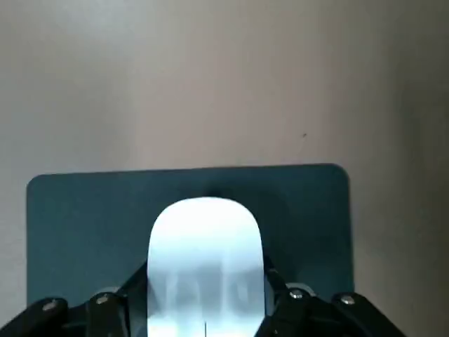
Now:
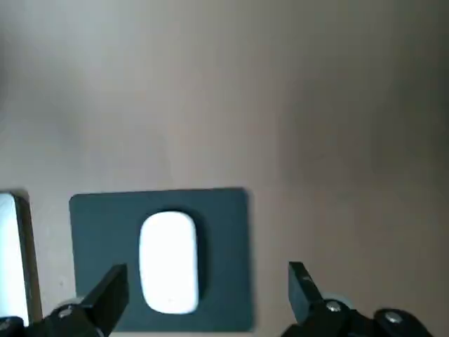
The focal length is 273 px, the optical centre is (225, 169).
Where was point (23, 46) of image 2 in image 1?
out of view
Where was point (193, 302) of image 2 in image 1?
out of view
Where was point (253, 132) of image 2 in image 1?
[350, 71]
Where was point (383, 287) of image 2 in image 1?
out of view
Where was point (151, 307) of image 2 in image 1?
out of view
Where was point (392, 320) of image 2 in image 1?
on the gripper
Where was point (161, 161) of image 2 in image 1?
[187, 120]
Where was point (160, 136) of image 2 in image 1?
[186, 79]
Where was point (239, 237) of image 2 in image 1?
[324, 258]
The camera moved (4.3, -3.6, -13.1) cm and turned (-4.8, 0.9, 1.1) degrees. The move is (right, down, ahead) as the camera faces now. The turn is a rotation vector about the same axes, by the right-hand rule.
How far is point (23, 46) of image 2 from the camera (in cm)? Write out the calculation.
Same point in image 1: out of view, so can't triangulate
Estimated depth ≈ 31.2 cm
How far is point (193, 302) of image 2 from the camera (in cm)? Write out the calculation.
Same point in image 1: out of view, so can't triangulate
Estimated depth ≈ 29.3 cm
